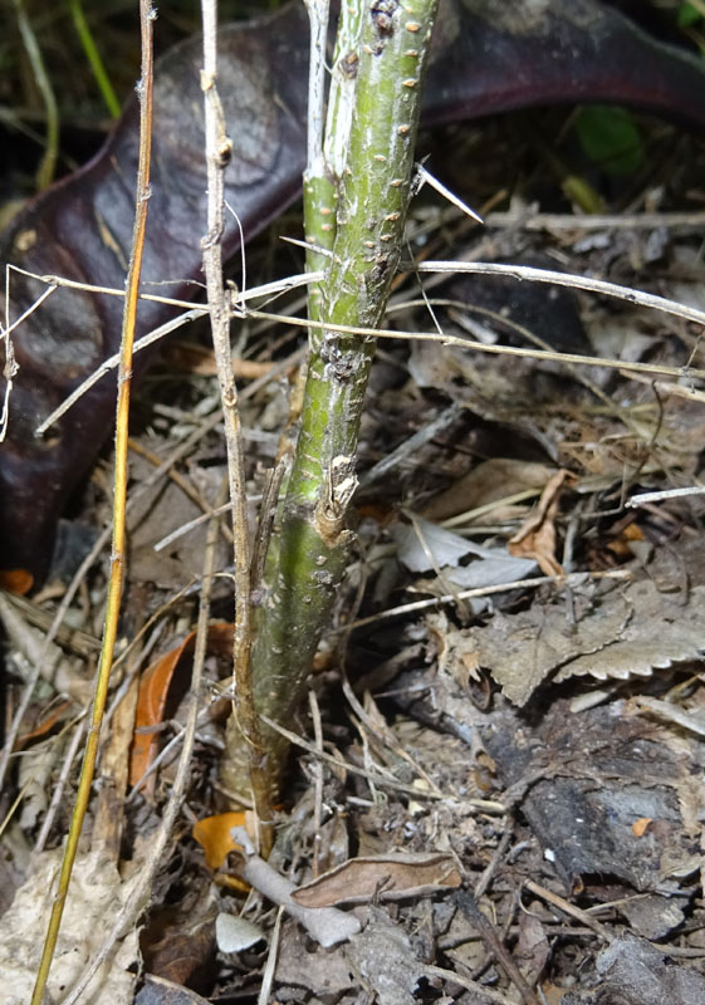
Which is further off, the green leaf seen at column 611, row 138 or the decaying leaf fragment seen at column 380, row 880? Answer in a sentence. Of the green leaf seen at column 611, row 138 and the decaying leaf fragment seen at column 380, row 880, the camera is farther from the green leaf.
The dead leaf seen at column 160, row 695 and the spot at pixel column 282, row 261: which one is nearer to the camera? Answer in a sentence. Of the dead leaf seen at column 160, row 695 and the spot at pixel column 282, row 261, nearest the camera position is the dead leaf seen at column 160, row 695.
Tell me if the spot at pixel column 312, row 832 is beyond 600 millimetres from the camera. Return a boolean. False
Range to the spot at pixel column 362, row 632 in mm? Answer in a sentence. The distance between the lens and the spot at pixel column 362, row 632 is 270 millimetres.
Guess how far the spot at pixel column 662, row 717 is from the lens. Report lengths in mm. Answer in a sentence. Along the camera's viewing axis, the spot at pixel column 662, row 717 is 242 millimetres out.
